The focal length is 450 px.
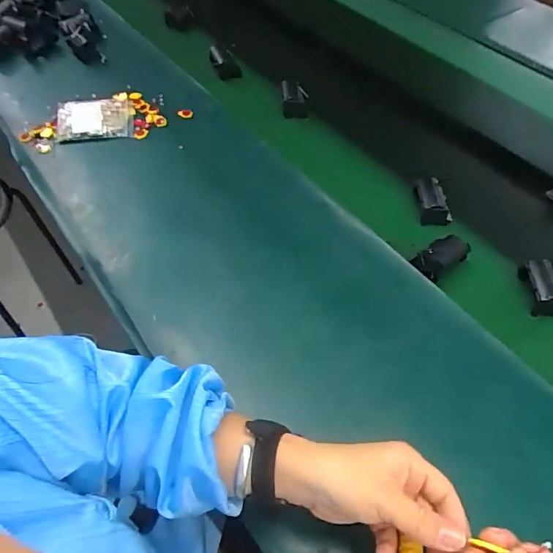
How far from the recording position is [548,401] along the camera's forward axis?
1.606ft

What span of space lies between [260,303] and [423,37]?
97.2cm

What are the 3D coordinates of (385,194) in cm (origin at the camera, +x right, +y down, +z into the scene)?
(17.2, -12.9, 71.2)

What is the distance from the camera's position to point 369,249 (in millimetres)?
615

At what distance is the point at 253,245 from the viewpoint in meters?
0.664

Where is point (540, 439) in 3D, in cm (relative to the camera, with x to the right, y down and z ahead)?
(27.6, 17.0, 47.0)

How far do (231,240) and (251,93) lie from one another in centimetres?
38.4

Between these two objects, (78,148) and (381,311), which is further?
(78,148)

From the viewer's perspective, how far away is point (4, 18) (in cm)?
100.6

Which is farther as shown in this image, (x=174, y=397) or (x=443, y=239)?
(x=443, y=239)

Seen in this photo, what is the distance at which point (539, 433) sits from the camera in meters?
0.473

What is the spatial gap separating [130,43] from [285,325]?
0.850 m

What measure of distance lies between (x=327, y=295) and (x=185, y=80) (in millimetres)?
583

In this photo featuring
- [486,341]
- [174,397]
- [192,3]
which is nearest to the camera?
[174,397]

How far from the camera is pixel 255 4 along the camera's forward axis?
4.086 ft

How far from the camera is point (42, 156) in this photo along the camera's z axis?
783mm

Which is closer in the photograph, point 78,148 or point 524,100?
point 78,148

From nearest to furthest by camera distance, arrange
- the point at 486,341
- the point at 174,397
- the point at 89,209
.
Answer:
the point at 174,397 < the point at 486,341 < the point at 89,209

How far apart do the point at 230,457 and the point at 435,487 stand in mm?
162

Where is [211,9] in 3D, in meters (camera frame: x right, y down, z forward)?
(-0.170, -0.692, 1.163)

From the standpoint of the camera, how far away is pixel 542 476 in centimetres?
45.2

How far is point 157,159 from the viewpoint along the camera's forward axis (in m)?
0.797

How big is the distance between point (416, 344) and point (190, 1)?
1.100 meters
